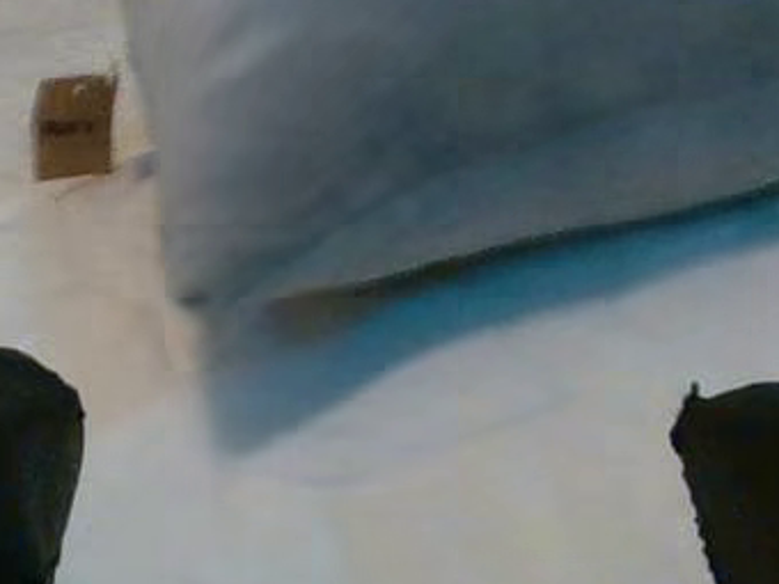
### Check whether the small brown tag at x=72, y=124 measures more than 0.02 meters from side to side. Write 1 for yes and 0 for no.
1

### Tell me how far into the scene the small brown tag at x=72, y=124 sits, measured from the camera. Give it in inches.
I'd say 17.1 inches.

